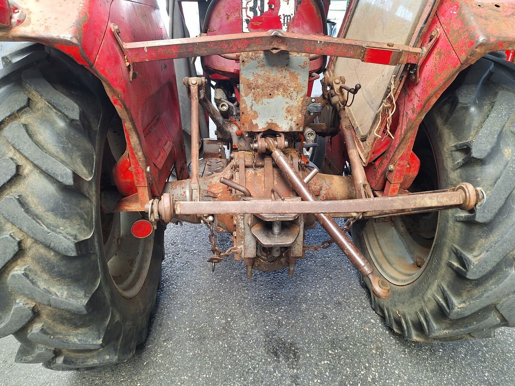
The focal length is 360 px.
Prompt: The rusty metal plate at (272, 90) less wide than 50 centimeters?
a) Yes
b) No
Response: a

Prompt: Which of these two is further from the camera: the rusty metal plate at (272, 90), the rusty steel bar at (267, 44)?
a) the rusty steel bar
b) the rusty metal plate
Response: b

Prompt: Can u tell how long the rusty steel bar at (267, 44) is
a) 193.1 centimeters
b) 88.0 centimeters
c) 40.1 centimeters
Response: b

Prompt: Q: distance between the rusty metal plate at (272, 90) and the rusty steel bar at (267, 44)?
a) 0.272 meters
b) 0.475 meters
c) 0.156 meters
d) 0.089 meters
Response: a

